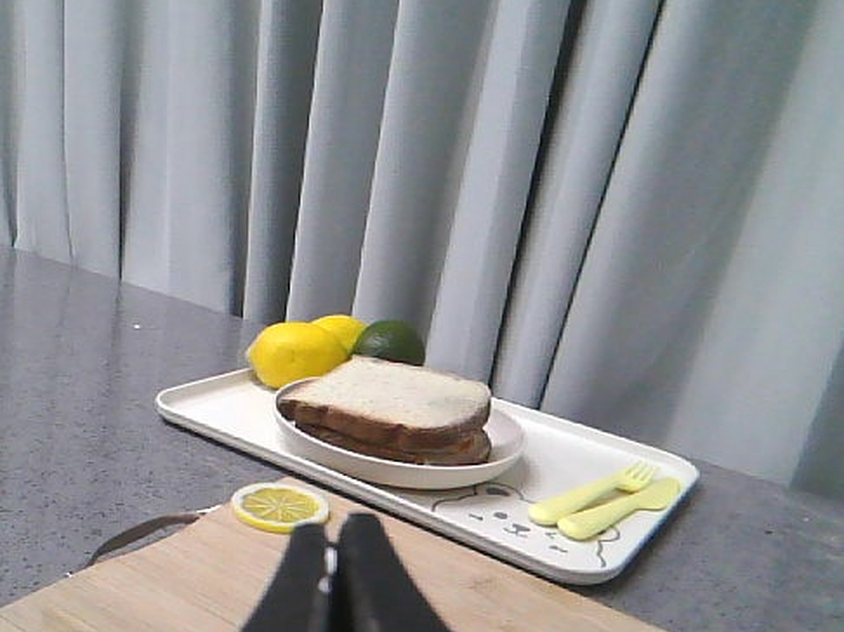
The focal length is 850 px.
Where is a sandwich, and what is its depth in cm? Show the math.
Pixel: (381, 408)
Opposite edges: (285, 391), (483, 427)
Apparent size = sqrt((483 - 285)^2 + (427 - 391)^2) = 201 px
Real size: about 15.0 cm
Distance from the camera = focal length * real size / apparent size = 850 * 15.0 / 201 = 63.4 cm
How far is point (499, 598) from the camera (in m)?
0.443
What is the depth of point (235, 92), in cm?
98.9
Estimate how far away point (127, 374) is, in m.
0.766
